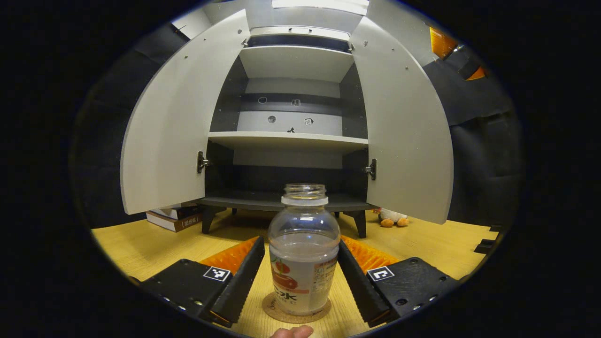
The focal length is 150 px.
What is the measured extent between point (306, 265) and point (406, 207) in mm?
258

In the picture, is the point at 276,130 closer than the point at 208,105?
No

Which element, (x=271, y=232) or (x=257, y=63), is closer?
(x=271, y=232)

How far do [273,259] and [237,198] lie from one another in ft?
1.094

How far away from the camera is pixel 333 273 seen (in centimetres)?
10.9

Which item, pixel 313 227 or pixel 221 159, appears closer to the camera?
pixel 313 227

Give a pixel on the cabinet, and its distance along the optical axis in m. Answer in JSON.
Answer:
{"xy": [290, 135], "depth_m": 0.368}

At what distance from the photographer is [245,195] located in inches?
17.83

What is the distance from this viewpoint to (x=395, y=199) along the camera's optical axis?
28.5cm

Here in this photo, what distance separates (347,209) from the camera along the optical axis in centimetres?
37.7

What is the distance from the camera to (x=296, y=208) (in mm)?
108

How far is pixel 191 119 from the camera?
0.791 feet

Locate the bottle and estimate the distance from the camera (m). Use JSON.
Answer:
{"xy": [304, 253], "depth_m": 0.093}

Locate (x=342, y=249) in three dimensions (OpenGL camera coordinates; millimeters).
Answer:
(34, -79, -116)

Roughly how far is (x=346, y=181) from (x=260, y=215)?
1.285ft

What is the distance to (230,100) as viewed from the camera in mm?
453

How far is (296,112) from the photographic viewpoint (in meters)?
0.627

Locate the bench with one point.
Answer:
[140,243]

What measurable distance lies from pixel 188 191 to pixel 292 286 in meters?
0.305

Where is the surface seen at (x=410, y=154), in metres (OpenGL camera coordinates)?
(0.207, 0.039, -0.241)

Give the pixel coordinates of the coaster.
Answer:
[296,318]
